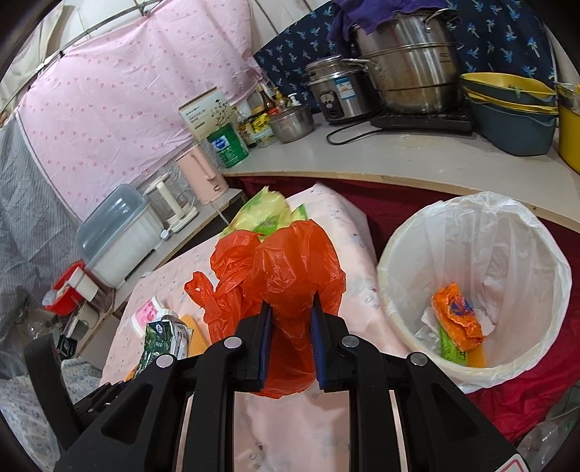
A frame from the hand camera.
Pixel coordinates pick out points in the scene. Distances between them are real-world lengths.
est. distance the spot at pixel (239, 385) to the spot at pixel (460, 353) = 37 cm.
the spot at pixel (150, 236) distance from viewpoint = 78 cm.
Euclidean the spot at pixel (361, 139)–the spot at pixel (150, 236) = 84 cm.
estimated depth of the spot at pixel (460, 353) = 26 cm.
range to the spot at pixel (384, 126) = 50 cm.
camera range to the spot at pixel (100, 204) = 68 cm.
the spot at pixel (361, 139) depth = 54 cm.
